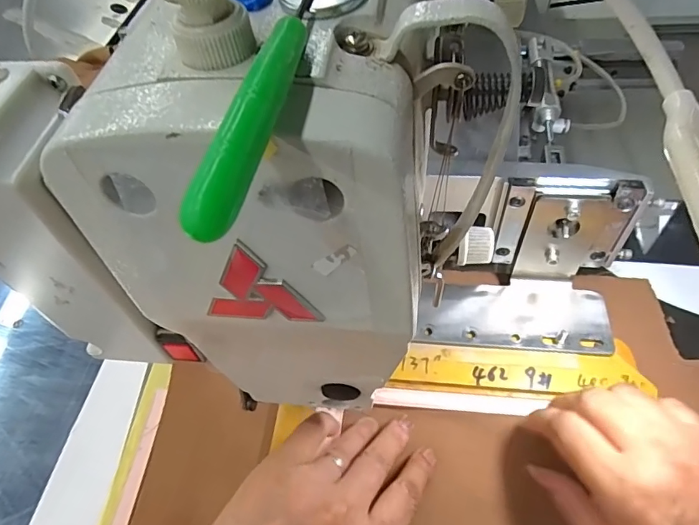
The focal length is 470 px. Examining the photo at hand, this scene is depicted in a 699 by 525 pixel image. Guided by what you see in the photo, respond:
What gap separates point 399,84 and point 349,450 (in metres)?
0.22

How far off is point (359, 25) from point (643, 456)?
0.740ft

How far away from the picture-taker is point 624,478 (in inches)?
8.53

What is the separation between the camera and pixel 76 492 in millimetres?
365

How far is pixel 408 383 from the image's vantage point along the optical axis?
323 millimetres

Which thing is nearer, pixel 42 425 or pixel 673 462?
pixel 673 462

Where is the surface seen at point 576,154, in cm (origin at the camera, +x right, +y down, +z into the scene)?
(22.2, -10.6, 46.3)

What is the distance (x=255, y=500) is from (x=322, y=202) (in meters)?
0.18

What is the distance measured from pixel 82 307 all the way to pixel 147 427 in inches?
6.88

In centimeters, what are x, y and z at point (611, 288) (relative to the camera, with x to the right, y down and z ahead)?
(20.1, 2.0, 36.4)

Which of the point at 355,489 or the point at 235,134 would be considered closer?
the point at 235,134

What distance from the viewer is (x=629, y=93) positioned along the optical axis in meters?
0.46

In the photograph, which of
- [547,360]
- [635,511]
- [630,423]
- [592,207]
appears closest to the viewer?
[635,511]

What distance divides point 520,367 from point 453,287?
0.08 metres

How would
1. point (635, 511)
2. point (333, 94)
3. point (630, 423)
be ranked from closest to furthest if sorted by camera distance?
point (333, 94)
point (635, 511)
point (630, 423)

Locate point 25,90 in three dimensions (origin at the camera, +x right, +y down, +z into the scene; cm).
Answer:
(-9.4, -5.0, 13.8)

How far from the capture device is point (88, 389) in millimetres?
352

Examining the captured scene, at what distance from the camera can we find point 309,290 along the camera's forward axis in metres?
0.14

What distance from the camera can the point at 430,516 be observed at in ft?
0.93

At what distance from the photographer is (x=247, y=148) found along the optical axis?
0.09 m

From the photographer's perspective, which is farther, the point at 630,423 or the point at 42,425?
the point at 42,425

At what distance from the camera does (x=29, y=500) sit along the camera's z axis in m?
0.31

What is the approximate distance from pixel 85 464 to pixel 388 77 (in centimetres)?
38.7
